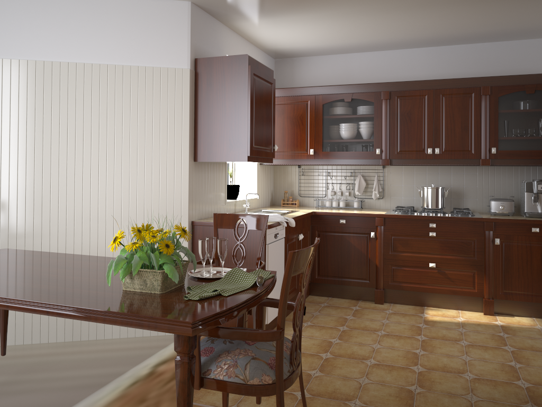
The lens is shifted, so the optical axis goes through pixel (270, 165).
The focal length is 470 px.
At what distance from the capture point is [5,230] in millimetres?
3183

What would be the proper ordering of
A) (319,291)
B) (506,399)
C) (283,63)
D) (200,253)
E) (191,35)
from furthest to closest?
(283,63) > (319,291) > (191,35) > (506,399) > (200,253)

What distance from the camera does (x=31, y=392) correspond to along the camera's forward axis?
98.9 inches

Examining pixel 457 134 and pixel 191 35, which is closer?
pixel 191 35

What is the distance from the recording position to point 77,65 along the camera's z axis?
329 centimetres

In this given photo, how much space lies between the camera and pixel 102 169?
332cm

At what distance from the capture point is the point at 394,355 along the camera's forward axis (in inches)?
119

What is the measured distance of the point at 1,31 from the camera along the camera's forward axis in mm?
3201

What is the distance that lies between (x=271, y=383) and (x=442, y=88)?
3.42 m

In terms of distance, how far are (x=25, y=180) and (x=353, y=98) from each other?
2880mm

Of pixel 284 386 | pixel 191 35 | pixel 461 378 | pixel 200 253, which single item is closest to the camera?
pixel 284 386

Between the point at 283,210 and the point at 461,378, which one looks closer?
the point at 461,378

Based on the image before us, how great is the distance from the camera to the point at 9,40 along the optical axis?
3211mm

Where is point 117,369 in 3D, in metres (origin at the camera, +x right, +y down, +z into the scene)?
(-0.92, 1.22, 2.81)

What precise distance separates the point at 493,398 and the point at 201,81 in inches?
107

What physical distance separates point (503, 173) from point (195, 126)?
2950mm

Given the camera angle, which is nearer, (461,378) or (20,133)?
(461,378)

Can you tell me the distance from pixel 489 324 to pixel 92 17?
3788mm

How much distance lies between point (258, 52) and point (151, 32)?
5.09 feet

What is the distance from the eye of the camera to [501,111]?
13.3ft

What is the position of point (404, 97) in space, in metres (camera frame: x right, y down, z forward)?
(1.23, -0.63, 4.32)

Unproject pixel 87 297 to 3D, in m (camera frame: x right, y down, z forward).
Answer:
(-0.62, 0.44, 1.58)

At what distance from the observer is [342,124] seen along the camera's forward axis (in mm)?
4512
